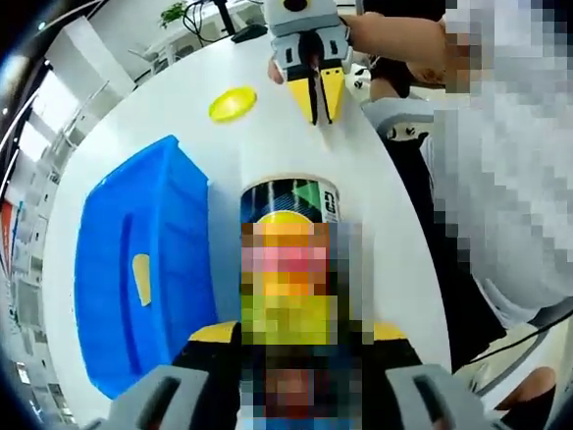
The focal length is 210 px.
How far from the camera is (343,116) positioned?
208mm

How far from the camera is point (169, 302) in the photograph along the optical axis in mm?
103

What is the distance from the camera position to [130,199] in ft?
0.65

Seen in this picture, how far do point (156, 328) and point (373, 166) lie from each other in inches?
8.37

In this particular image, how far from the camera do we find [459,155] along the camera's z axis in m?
0.16

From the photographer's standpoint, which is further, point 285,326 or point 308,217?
point 308,217

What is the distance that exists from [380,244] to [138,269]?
0.786 ft

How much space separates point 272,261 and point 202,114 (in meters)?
0.28

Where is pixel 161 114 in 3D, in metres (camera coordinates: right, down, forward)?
(-0.247, -0.199, 0.316)

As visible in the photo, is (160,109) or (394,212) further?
(160,109)

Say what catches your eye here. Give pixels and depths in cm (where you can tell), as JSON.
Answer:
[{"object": "white tabletop", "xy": [291, 142], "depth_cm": 20.9}, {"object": "container", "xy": [293, 207], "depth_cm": 10.4}, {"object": "blue box", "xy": [109, 270]}, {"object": "yellow lid", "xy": [233, 104], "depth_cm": 25.8}]

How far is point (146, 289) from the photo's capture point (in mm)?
167

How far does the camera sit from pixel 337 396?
0.06m

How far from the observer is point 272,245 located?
96 millimetres

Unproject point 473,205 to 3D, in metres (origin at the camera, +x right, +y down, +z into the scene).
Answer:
(0.192, -0.012, 0.148)

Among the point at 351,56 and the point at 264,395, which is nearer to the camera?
the point at 264,395

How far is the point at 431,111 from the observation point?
0.29 metres

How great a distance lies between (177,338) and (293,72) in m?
0.24
